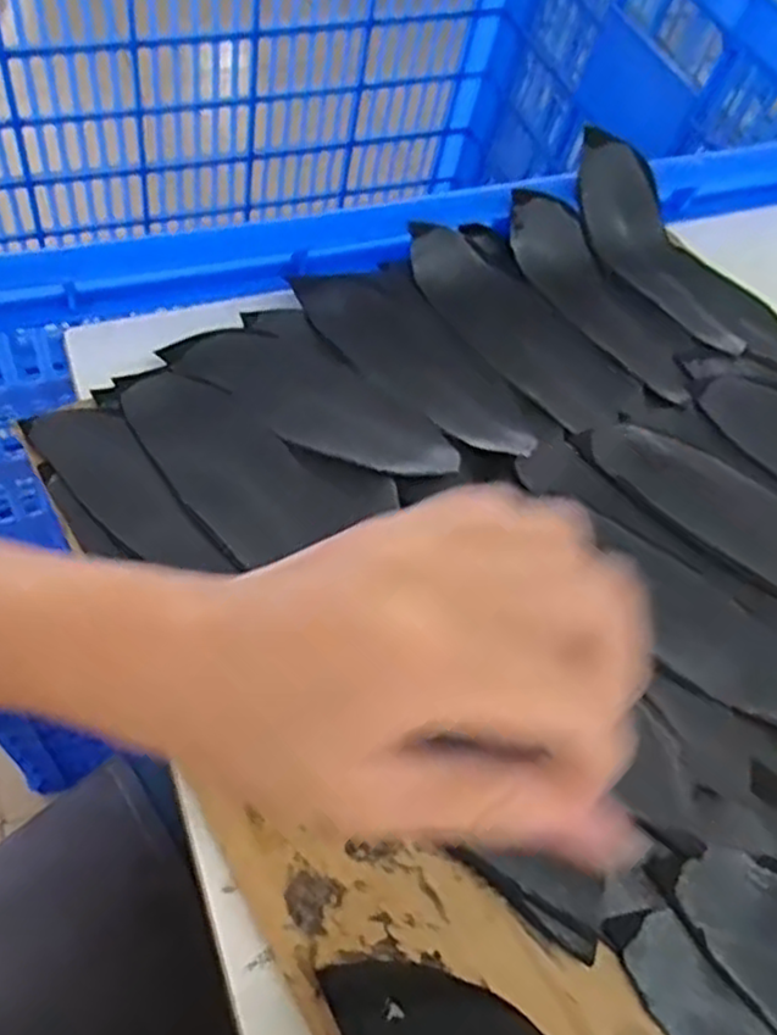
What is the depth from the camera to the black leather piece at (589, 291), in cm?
39.1
